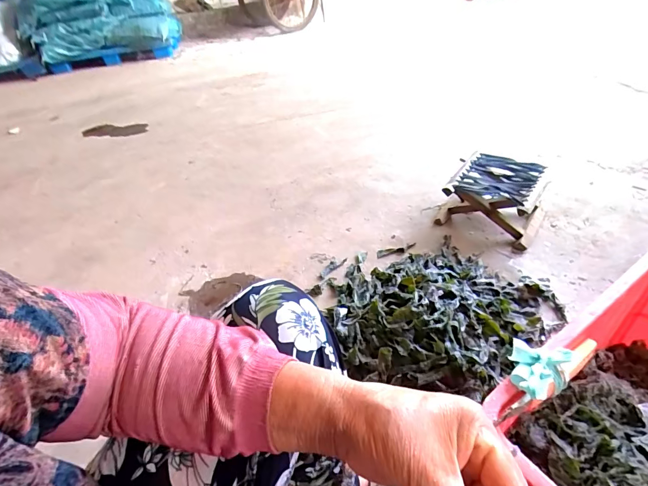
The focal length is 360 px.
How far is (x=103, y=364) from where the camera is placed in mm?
232

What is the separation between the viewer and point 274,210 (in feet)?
4.040

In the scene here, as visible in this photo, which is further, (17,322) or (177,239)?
(177,239)

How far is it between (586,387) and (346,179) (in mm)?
965

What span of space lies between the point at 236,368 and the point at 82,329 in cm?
9.7

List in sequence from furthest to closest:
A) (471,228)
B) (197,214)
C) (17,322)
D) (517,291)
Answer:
(197,214)
(471,228)
(517,291)
(17,322)

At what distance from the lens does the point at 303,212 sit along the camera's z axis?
3.861 ft

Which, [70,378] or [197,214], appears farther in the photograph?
[197,214]

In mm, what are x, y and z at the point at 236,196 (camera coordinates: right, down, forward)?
(-318, -169, 1303)

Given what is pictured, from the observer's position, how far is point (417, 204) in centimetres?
118.8

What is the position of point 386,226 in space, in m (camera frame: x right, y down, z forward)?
(0.192, -0.050, 1.101)

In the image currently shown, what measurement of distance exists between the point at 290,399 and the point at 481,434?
109 mm

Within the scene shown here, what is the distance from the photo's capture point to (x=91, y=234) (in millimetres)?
1298

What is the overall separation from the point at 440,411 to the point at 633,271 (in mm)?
456

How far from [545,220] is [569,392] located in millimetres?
717

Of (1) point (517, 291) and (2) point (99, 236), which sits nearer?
(1) point (517, 291)

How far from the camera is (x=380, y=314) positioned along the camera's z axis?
75.6cm

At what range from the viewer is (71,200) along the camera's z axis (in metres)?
1.389

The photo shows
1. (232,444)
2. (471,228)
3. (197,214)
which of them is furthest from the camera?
(197,214)

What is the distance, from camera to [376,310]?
77.4 cm

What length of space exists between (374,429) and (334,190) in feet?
3.663

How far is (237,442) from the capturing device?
232 millimetres

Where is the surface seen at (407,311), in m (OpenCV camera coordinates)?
(0.163, 0.134, 0.708)
